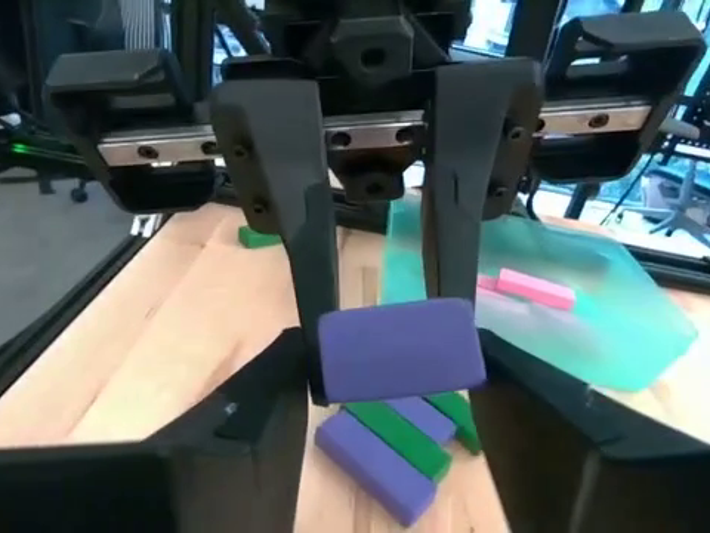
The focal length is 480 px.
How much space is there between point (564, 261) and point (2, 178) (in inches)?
105.58

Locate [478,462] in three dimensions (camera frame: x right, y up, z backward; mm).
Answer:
(80, -127, -310)

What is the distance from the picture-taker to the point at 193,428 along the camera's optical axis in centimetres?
6.3

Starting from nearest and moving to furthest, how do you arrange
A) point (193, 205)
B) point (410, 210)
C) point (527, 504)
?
point (527, 504) → point (193, 205) → point (410, 210)

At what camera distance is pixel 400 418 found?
1.013 feet

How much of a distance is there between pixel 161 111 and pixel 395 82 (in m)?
0.072

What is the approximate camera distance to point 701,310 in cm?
56.5

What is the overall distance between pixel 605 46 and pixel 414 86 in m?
0.051

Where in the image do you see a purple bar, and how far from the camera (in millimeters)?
(401, 351), 84 millimeters

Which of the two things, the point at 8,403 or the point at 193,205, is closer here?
the point at 193,205

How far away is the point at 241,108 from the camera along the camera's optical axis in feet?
0.397

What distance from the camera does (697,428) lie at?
0.377 meters

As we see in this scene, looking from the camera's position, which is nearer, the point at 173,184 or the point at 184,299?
the point at 173,184

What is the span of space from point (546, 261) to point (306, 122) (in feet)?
1.541

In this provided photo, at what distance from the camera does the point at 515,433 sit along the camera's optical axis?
3.25 inches

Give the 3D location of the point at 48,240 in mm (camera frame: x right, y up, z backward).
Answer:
(-1236, 104, -1924)

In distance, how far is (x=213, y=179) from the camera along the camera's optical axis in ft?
0.574

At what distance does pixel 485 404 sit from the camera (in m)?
0.094
